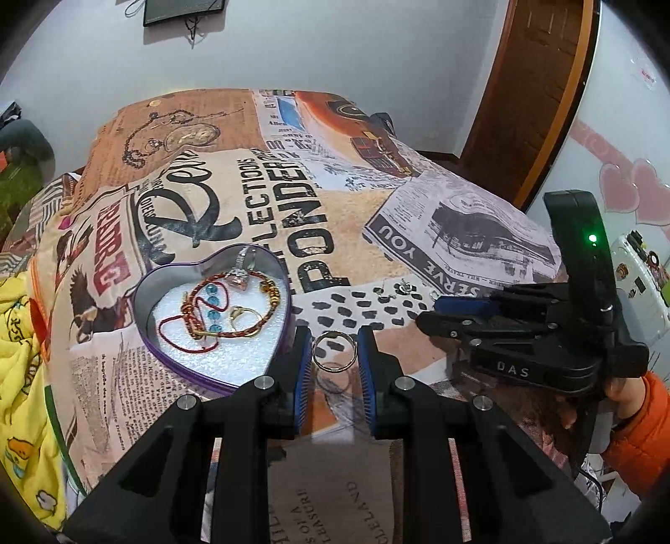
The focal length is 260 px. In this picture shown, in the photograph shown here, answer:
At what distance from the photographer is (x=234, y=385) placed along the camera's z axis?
0.109 meters

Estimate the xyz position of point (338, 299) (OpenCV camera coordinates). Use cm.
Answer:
(0.1, 2.3, 19.9)

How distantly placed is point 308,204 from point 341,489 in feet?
0.759

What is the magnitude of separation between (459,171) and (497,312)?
2.161 m

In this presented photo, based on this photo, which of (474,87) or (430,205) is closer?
(430,205)

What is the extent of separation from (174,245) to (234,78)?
131.3 centimetres

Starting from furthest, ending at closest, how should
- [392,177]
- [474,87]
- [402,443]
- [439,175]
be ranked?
[474,87]
[439,175]
[392,177]
[402,443]

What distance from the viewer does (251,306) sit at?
0.149 m

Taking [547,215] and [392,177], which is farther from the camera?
[547,215]

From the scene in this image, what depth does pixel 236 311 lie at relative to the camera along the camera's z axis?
0.473 ft

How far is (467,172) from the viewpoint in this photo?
1.886 metres

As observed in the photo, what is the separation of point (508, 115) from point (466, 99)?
0.406m

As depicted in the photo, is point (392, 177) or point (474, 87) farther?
point (474, 87)

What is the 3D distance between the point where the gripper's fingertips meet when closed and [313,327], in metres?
0.050

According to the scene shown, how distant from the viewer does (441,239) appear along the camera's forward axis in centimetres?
27.9

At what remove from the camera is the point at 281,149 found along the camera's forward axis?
437mm

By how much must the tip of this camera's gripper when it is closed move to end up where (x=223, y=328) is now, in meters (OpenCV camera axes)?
(-0.064, -0.001, 0.004)

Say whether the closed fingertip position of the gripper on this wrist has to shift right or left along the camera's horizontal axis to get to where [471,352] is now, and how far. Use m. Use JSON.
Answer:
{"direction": "right", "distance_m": 0.078}

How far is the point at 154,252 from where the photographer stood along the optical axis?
7.05 inches

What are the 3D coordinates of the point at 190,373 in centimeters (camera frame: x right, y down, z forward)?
(-7.2, 5.1, 10.5)

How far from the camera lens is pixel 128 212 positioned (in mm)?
193

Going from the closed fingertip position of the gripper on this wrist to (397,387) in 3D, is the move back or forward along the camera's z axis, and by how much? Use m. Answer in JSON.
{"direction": "back", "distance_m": 0.054}

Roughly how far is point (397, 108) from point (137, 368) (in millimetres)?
1886

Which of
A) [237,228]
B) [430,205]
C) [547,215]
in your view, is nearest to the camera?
[237,228]

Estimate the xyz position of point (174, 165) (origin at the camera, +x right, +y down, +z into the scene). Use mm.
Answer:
(-212, -137, 269)

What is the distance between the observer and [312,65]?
3.555 ft

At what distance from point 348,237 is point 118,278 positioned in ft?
0.694
